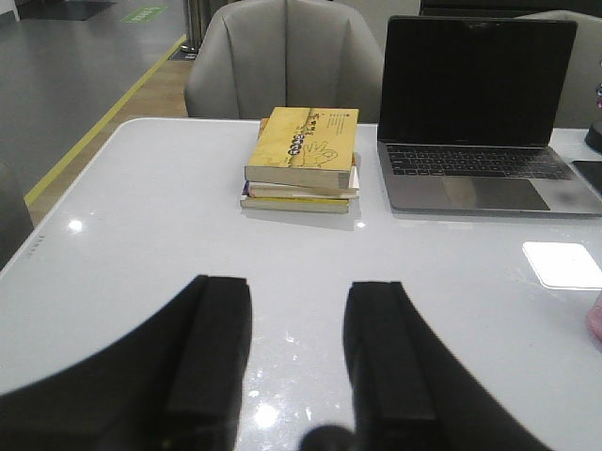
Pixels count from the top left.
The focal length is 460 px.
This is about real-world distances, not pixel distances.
As the crow flies, the point at (325, 396) to the point at (291, 363) is 4.7 centimeters.
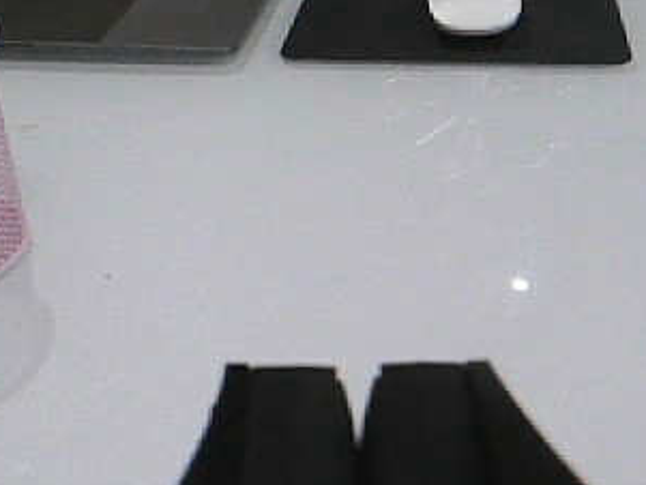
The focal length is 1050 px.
As the crow flies, the point at (230, 63) to the point at (179, 99) is 5.4 centimeters.
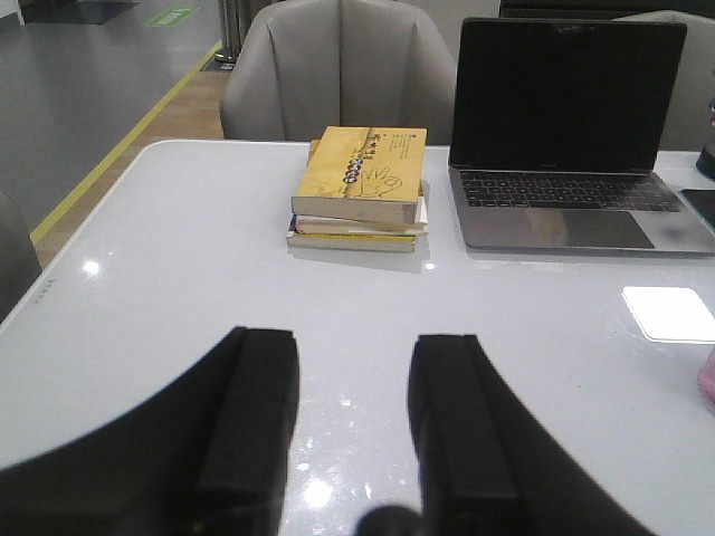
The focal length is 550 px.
As the crow flies, the point at (546, 338) to the point at (645, 340) is 9.5 centimeters.
